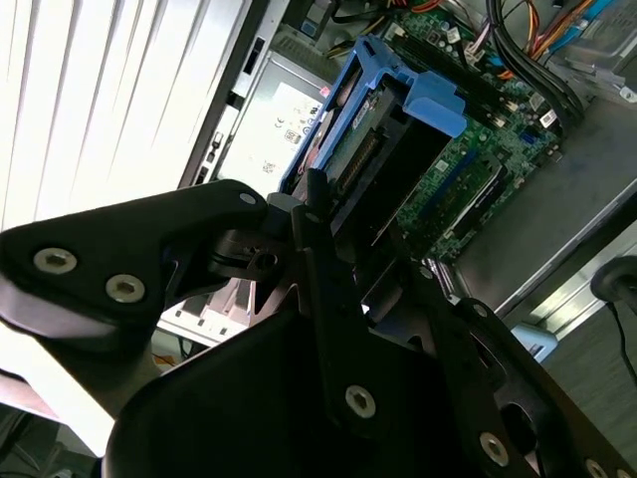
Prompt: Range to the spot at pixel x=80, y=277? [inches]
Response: ~2.6 inches

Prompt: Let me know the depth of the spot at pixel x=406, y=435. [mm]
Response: ~70 millimeters

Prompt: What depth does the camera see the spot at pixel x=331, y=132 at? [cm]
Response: ~16.7 centimeters

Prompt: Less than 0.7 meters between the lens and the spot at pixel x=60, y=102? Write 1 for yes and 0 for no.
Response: 1

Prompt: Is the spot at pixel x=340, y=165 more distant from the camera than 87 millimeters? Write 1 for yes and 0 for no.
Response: 1

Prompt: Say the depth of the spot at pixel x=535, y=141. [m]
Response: ~0.459 meters

